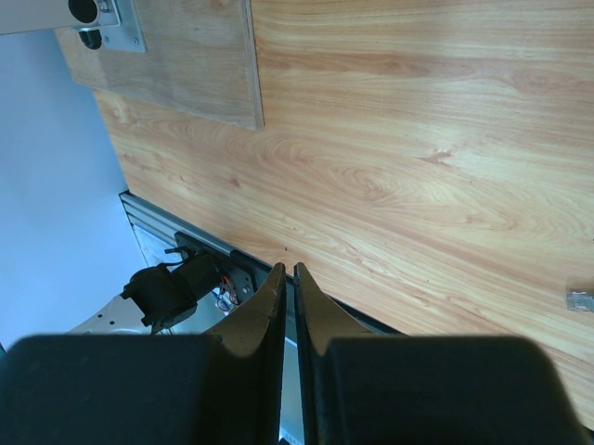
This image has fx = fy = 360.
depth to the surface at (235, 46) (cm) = 32.9
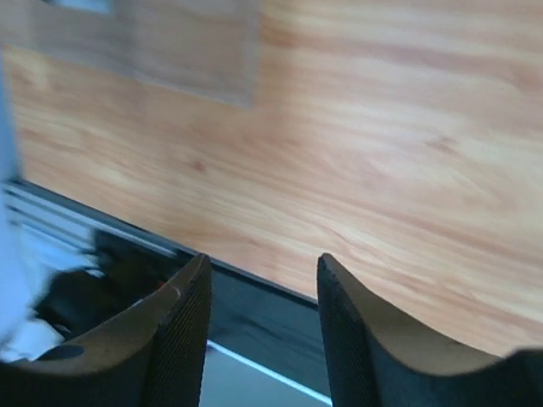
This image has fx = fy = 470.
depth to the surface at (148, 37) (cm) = 46.9
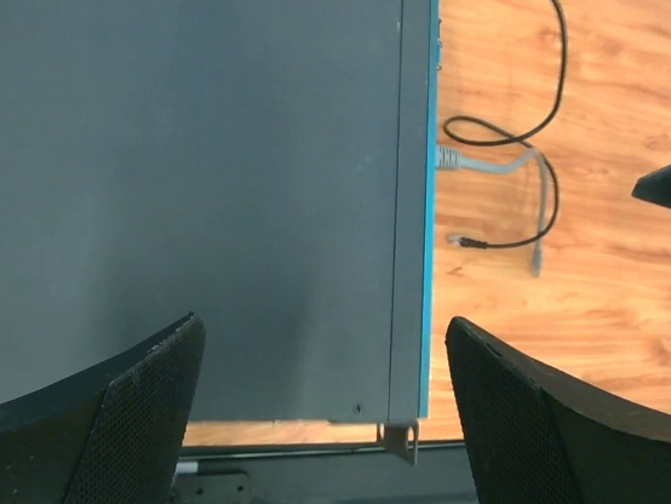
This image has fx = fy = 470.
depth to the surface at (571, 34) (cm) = 69.6
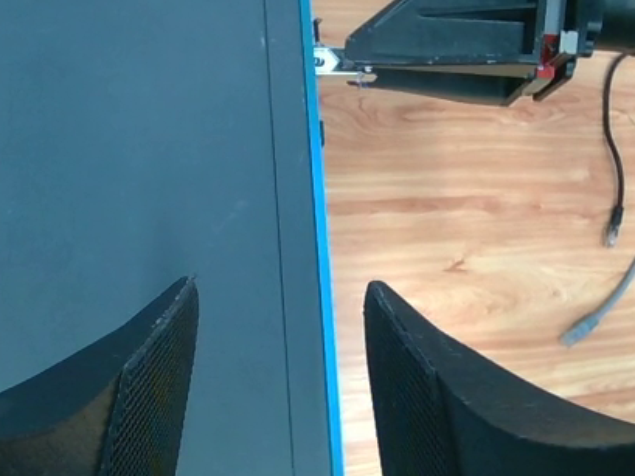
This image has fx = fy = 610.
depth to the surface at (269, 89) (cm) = 25.4
